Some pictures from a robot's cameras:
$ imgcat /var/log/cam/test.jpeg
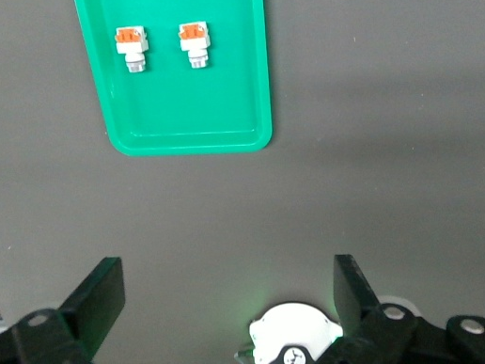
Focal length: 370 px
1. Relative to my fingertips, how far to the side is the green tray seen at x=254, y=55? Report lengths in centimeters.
1.2 cm to the right
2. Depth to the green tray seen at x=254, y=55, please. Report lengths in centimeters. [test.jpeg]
53.4 cm
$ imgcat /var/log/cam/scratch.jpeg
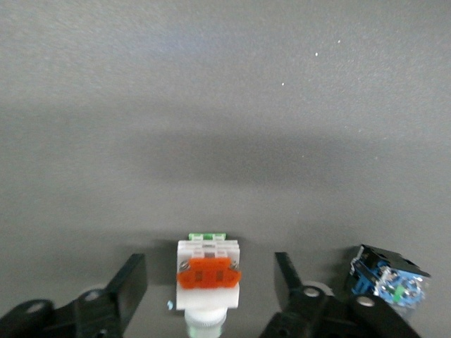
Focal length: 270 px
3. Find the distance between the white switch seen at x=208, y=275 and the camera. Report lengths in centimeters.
15.3 cm
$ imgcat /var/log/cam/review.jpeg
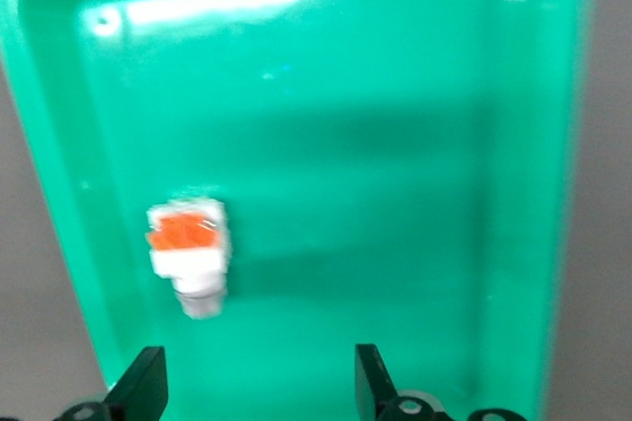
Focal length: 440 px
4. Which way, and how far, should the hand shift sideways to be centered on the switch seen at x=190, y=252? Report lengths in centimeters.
4.2 cm to the left
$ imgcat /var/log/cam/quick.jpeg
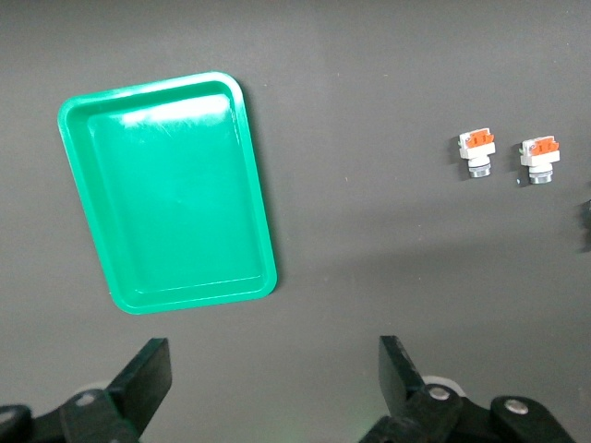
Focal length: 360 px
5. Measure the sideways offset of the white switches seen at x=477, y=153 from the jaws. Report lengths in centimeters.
25.4 cm to the right
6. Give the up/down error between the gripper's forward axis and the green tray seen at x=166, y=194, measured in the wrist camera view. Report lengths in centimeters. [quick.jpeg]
7.6 cm up
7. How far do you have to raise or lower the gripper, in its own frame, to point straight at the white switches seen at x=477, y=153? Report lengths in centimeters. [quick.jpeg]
13.1 cm up
